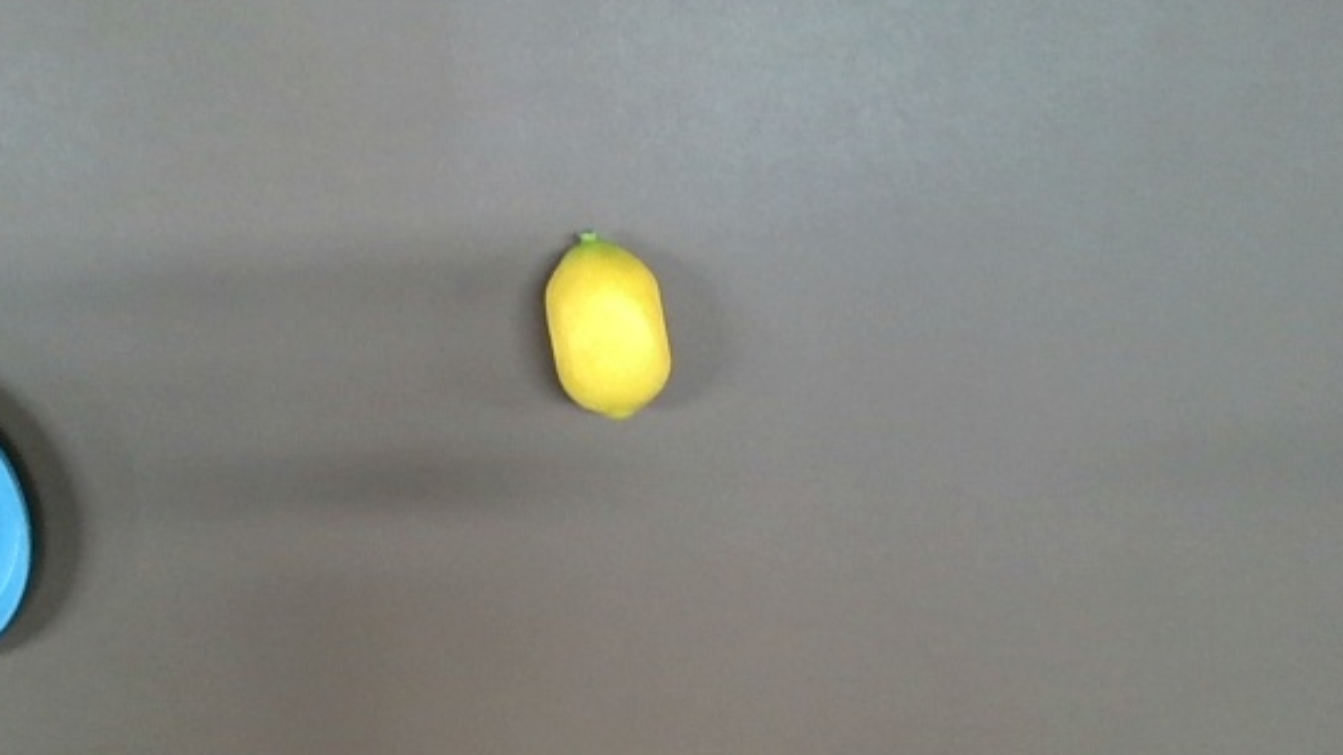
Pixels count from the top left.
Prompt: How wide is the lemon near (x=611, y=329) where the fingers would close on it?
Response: approx. 5.9 centimeters

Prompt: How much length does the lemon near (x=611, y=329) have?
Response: approx. 9.4 centimeters

